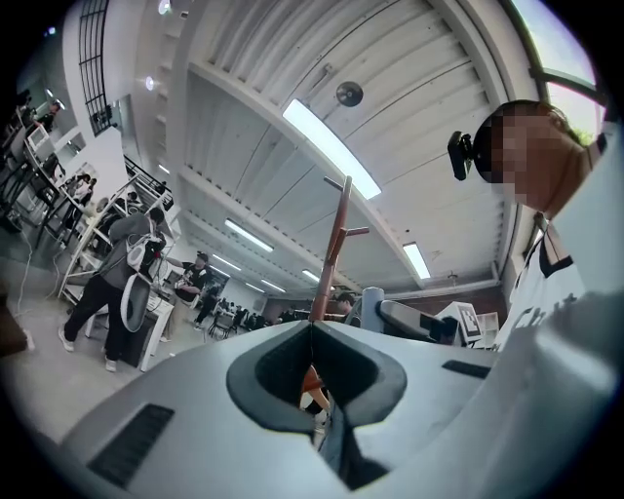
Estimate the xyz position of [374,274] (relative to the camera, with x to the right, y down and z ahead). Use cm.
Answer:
(167.9, 65.8, 371.7)

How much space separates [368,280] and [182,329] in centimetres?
534.5

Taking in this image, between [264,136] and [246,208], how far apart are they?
5.296 ft

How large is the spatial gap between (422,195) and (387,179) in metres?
0.537

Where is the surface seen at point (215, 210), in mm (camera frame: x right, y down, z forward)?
(-2343, -974, 3189)

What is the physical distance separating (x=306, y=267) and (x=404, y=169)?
3314 millimetres

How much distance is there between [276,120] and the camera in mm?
1193

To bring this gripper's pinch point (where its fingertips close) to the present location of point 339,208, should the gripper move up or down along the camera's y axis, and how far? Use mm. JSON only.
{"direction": "up", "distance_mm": 191}

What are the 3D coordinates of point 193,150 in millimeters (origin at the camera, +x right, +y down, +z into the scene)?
(-2040, -1717, 1855)

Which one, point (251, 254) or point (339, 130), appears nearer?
point (339, 130)

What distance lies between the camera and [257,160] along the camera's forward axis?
6.104ft

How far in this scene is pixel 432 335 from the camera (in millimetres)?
152

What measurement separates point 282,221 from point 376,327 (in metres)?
2.925

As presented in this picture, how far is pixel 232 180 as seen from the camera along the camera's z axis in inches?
90.72

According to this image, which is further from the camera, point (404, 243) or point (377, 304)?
point (404, 243)

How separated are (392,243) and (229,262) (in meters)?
4.677

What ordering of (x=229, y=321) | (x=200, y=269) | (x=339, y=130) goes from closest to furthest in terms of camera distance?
(x=339, y=130) < (x=200, y=269) < (x=229, y=321)

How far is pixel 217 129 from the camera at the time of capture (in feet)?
4.945

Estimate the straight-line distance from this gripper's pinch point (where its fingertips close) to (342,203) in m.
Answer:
0.438

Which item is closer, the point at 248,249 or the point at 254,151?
the point at 254,151

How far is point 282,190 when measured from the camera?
224.3cm

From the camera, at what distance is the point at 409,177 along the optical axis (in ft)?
4.929

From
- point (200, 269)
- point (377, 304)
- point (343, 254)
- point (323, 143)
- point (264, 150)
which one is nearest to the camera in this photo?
point (377, 304)

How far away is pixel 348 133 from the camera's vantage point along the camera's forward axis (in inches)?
51.76

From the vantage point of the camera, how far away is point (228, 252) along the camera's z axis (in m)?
4.605

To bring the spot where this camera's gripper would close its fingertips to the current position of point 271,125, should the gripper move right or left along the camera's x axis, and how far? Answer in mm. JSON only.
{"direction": "left", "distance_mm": 480}

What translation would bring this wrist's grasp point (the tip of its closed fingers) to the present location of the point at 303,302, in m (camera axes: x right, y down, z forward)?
(-0.283, 1.785, 4.824)
